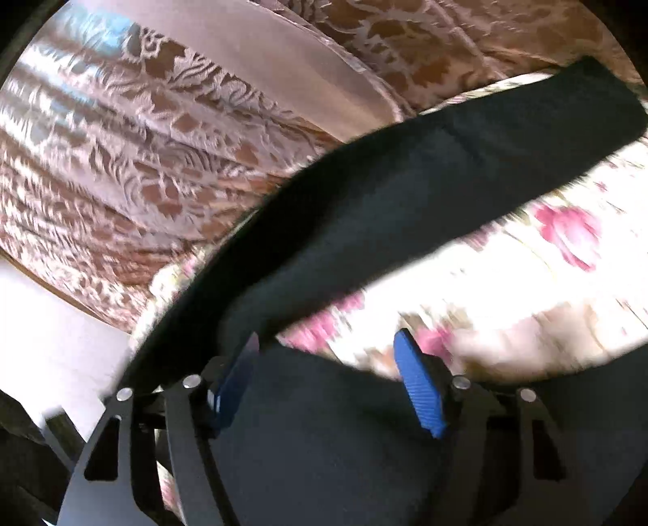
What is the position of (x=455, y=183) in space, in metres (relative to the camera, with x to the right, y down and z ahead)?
(0.098, -0.066, 0.158)

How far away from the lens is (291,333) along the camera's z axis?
0.239 m

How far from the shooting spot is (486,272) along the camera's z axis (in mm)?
152

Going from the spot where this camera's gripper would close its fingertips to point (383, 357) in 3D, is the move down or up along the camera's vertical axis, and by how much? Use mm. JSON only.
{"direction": "down", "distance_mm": 28}

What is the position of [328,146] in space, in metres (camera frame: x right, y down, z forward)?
(0.008, -0.204, 0.371)

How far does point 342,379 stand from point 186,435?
0.469 feet

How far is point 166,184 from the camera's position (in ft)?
1.169

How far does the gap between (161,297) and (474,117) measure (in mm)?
770

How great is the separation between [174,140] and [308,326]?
1.152 feet

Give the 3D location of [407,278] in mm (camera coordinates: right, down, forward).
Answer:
(67, 6, 192)

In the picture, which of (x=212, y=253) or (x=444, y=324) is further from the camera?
(x=212, y=253)

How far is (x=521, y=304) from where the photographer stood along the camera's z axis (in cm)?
12.5

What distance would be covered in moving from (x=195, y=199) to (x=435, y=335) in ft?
1.437

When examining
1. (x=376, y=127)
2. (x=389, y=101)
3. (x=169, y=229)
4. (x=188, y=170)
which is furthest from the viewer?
(x=169, y=229)

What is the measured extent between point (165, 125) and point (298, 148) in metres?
0.206

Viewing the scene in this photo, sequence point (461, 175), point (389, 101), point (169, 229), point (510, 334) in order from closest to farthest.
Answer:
point (510, 334), point (461, 175), point (389, 101), point (169, 229)

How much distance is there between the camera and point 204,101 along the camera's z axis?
262 mm

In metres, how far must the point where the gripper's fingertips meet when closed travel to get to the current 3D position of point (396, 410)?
0.073

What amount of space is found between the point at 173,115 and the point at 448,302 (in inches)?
14.22

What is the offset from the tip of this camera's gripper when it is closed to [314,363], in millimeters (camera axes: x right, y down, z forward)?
(-8, 40, 68)

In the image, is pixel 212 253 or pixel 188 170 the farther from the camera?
pixel 212 253

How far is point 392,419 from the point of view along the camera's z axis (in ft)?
0.447

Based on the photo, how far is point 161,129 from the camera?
24.8 centimetres

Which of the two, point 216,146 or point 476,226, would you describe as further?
point 216,146

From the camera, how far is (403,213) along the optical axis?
0.174 meters

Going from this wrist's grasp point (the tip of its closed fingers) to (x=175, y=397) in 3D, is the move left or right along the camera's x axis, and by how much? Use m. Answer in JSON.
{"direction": "left", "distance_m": 0.049}

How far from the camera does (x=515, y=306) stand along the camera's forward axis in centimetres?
12.8
